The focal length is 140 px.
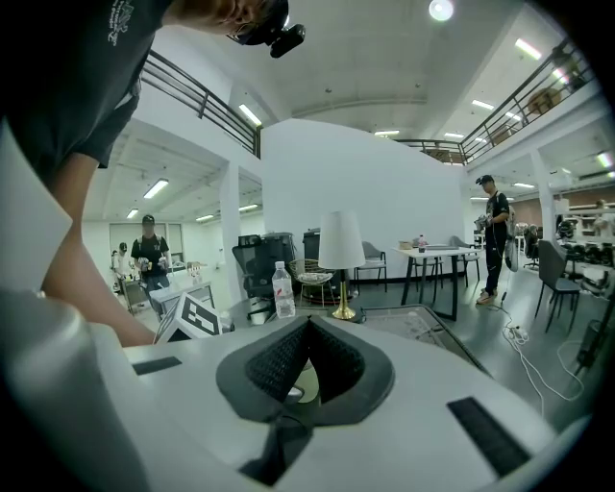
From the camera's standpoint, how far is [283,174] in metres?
2.763

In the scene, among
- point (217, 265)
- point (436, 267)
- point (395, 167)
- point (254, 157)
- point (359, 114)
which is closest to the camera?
point (436, 267)

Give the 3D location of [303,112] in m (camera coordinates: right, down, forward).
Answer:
(-0.205, -5.156, 4.515)

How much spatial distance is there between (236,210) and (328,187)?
1648mm

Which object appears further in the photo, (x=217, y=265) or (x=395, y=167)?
(x=217, y=265)

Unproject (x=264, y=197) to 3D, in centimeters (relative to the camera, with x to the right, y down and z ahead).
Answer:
(-92.7, -101.4, 293.7)

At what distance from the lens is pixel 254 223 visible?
530.0cm

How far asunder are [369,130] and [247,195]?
6379 mm

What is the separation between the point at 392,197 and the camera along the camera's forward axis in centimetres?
228.6

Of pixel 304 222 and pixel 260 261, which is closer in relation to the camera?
pixel 260 261

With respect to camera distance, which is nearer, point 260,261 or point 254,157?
point 260,261

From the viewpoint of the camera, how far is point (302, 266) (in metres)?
2.035

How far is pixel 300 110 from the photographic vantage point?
4.475 m

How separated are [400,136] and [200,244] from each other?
10891 mm

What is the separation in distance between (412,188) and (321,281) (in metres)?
2.312

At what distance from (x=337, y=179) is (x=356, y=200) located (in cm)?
51.2

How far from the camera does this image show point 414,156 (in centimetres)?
209.6

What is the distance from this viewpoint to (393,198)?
2284 millimetres

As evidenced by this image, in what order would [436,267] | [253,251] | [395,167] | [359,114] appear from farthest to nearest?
[359,114] → [395,167] → [253,251] → [436,267]

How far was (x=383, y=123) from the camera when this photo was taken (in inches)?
199.19

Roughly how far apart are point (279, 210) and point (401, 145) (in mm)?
2697

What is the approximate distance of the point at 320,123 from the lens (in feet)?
8.022

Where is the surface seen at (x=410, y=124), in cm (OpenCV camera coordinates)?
(468.8, -554.2, 468.4)
